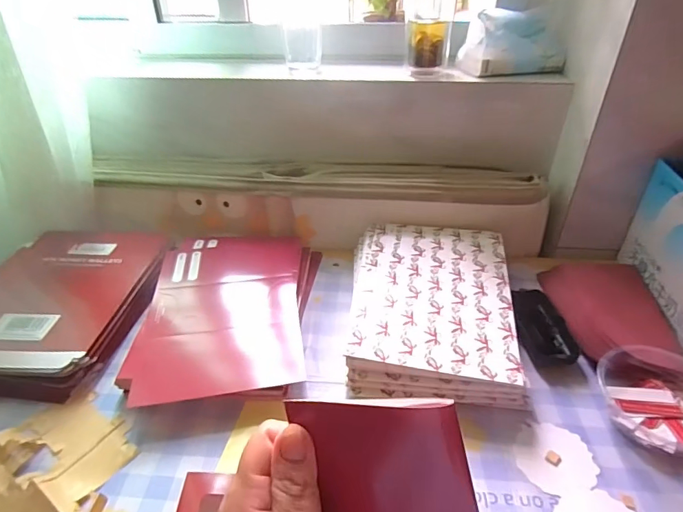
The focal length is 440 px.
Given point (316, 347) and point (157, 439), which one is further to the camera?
point (316, 347)

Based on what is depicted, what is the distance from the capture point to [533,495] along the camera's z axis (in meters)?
0.383

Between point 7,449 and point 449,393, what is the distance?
42.3 centimetres

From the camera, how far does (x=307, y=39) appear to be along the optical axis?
66.4cm

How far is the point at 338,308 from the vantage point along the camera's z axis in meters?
0.583

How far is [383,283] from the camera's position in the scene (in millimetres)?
536

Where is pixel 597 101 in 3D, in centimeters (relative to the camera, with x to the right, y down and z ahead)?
(31.3, -18.9, 54.2)

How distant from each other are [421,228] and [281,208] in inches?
8.32

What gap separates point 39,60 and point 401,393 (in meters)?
0.610

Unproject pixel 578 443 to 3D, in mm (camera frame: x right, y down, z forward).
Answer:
(224, 177, 417)

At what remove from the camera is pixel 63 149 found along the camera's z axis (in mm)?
624

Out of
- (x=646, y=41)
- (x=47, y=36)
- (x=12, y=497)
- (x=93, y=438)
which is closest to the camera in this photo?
(x=12, y=497)

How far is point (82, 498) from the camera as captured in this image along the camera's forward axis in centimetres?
37.8

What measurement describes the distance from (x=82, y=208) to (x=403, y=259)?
0.507 m

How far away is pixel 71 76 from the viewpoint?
2.051 ft

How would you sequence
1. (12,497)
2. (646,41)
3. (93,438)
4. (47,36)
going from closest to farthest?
(12,497) → (93,438) → (646,41) → (47,36)

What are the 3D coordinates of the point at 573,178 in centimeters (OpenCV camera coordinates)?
(31.9, -10.7, 60.8)

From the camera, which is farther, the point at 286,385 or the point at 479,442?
the point at 286,385

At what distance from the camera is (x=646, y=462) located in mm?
407

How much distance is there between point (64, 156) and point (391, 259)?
1.592 feet

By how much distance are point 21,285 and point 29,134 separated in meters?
0.217

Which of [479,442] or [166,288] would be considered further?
[166,288]

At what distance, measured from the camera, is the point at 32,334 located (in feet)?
1.660
